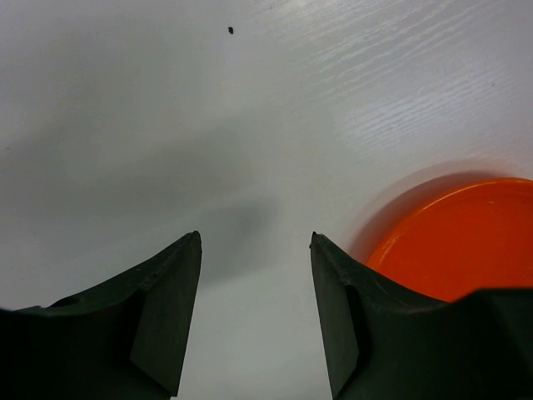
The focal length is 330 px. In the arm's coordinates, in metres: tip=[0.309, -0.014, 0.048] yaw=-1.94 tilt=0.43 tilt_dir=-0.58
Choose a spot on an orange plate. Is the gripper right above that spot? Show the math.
Orange plate: at (465, 242)
Going straight down, the gripper lands at: (250, 200)
Gap right in the picture ≈ 0.143 m
Gap up in the picture ≈ -0.041 m
Picture right, in the arm's axes = (cos(yaw), sin(yaw)) = (cos(-1.94), sin(-1.94)) = (-0.361, -0.933)
Picture up, in the arm's axes = (-sin(yaw), cos(yaw)) = (0.933, -0.361)
Move = gap right × picture right + gap up × picture up = 0.143 × (-0.361, -0.933) + (-0.041) × (0.933, -0.361) = (-0.090, -0.119) m
Goal = tip + move = (0.309, -0.014) + (-0.090, -0.119) = (0.219, -0.133) m
Length of the move = √((-0.090)² + (-0.119)²) = 0.149 m
Lined up (within 0.02 m)? 0.149 ≥ 0.02, so no
